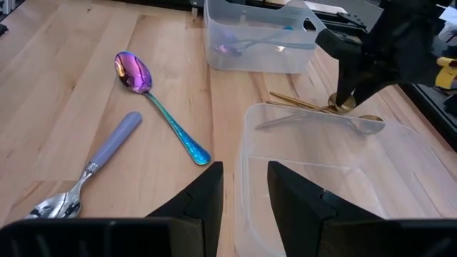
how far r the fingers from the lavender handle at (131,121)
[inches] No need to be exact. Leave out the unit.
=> 8
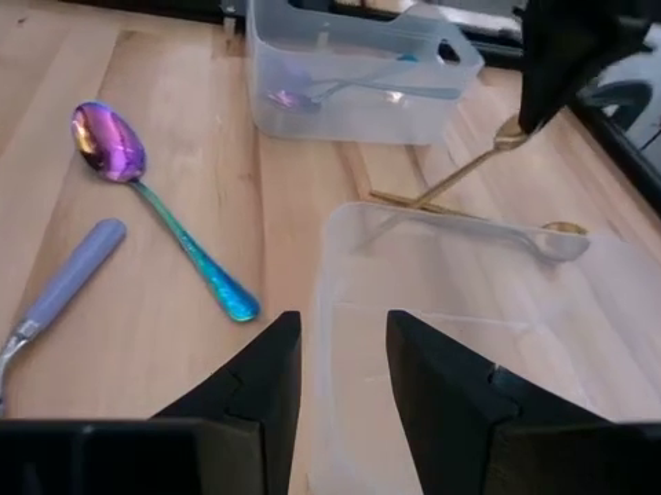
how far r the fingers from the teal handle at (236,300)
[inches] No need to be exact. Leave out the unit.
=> 7
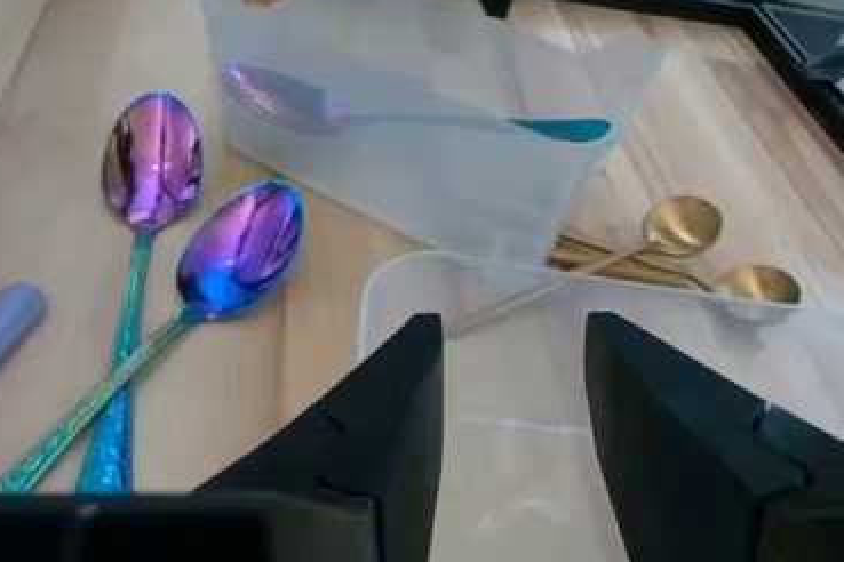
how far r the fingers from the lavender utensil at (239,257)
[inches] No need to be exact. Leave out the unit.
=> 8
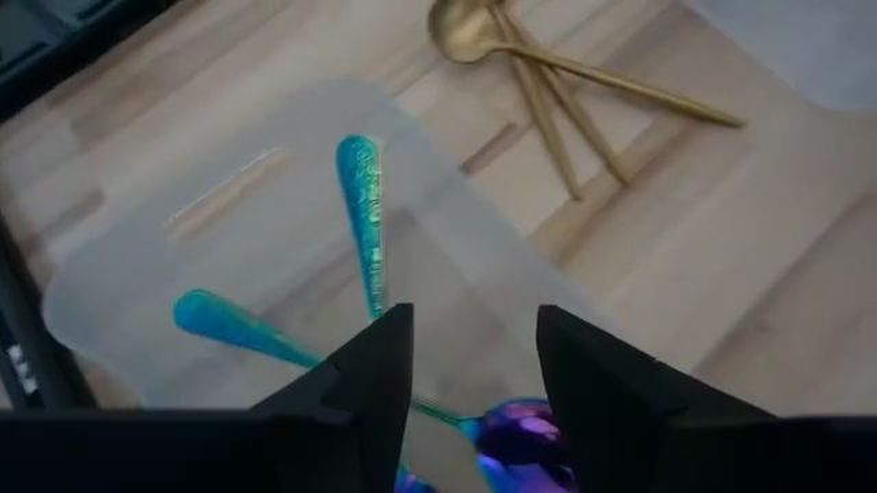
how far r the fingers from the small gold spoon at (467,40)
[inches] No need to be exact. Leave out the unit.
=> 8
